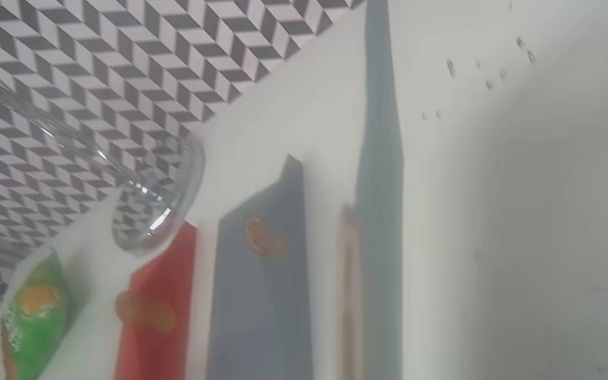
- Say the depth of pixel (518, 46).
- 301 mm
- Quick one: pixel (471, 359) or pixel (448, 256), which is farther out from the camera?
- Pixel (448, 256)
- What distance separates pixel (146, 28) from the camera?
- 538 mm
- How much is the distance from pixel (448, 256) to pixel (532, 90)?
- 114 mm
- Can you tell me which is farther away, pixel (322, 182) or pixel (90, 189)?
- Pixel (90, 189)
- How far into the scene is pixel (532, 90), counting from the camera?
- 275 mm
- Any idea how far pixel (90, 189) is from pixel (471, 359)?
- 662 mm
